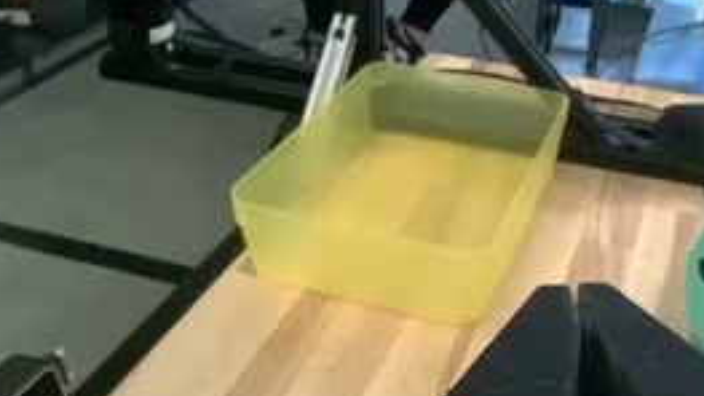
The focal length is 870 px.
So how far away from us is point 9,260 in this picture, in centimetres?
224.3 centimetres
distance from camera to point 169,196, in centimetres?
246.3 centimetres
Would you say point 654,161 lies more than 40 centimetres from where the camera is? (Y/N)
Y
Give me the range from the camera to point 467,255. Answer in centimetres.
54.4 centimetres
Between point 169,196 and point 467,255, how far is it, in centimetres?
199.6 centimetres
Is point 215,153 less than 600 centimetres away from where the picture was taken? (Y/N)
Y
